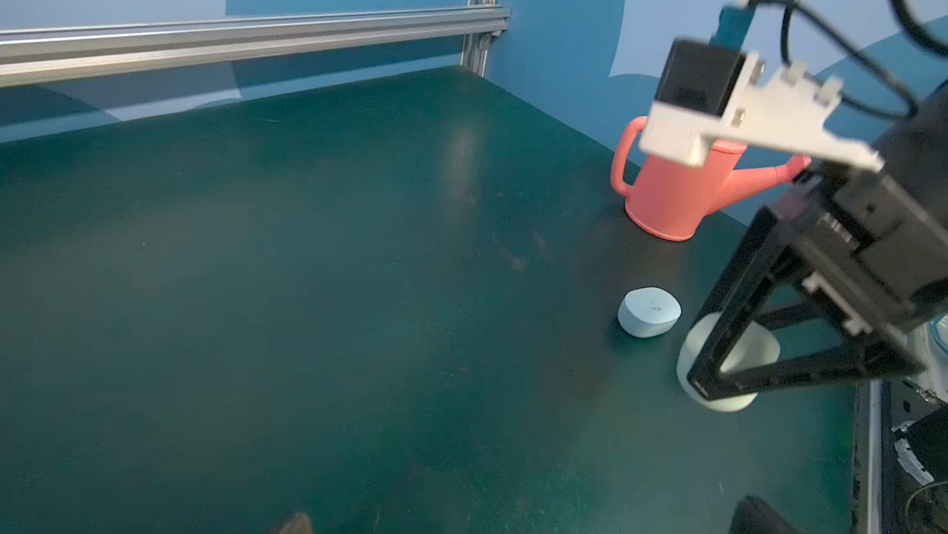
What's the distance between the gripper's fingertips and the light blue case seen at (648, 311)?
approximately 29.3 cm
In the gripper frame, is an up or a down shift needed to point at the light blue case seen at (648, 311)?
down
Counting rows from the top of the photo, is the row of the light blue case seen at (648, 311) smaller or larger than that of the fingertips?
smaller
